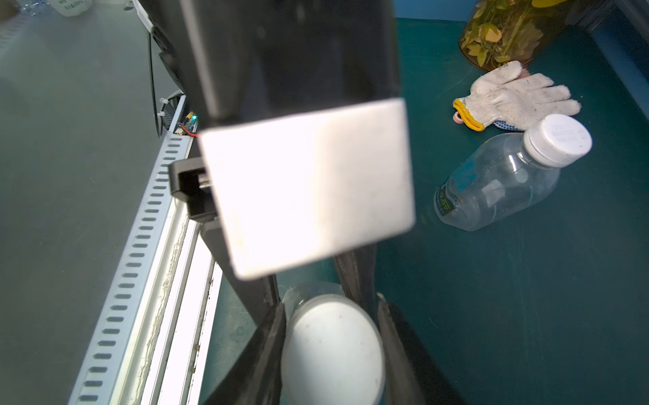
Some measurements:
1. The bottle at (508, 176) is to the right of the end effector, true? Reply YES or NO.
YES
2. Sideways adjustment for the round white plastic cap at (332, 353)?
right 0.2 cm
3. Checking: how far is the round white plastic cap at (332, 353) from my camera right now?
8.5 cm
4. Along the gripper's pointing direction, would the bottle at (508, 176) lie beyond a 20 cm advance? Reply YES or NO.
NO
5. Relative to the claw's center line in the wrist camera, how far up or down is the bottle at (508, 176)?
up 0.4 cm
